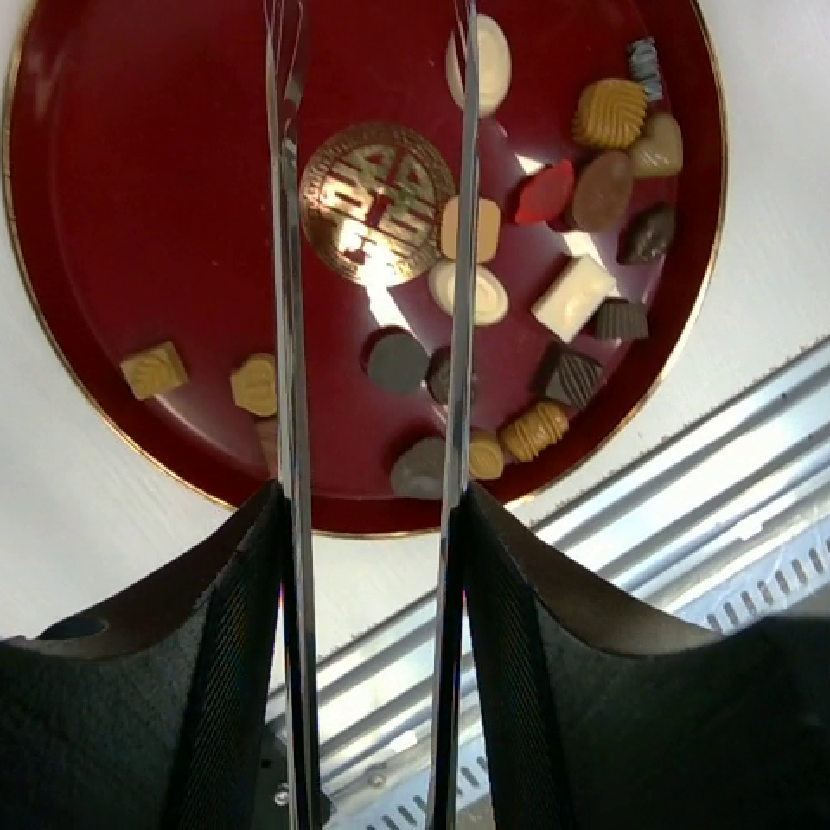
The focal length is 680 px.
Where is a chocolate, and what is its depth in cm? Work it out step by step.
Pixel: (602, 194)
Edge pixels: (591, 233), (616, 152)
Span in pixels = sqrt((616 - 591)**2 + (233 - 152)**2) = 85 px
True span ~ 3.6 cm
Depth = focal length * true span / span in pixels = 680 * 3.6 / 85 = 28.8 cm
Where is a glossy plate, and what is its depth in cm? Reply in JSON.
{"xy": [137, 185], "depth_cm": 29.0}
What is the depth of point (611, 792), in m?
0.06
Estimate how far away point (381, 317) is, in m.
0.32
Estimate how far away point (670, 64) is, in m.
0.29
